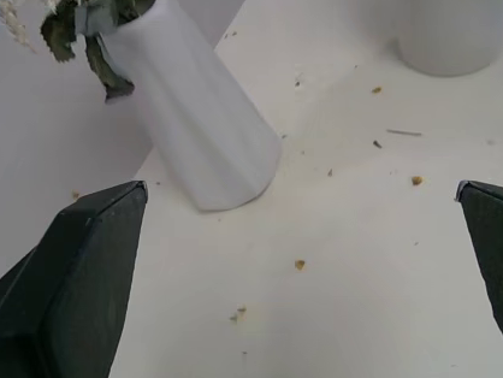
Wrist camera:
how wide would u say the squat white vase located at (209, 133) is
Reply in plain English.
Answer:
Around 2.4 inches, I'd say.
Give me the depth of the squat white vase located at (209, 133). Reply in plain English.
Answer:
Around 11.2 inches.
